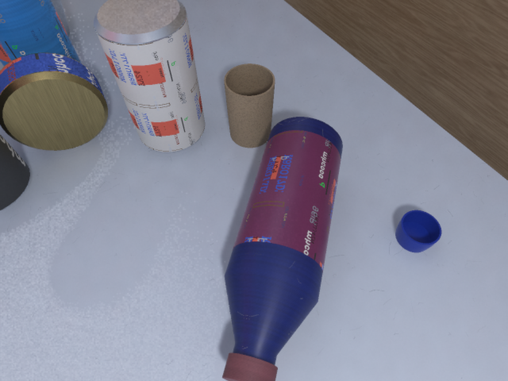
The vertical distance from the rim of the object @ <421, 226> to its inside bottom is 0.6 in.
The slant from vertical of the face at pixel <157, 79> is 0°.
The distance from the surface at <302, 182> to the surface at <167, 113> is 5.1 in.
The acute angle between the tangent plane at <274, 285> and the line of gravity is 63°.
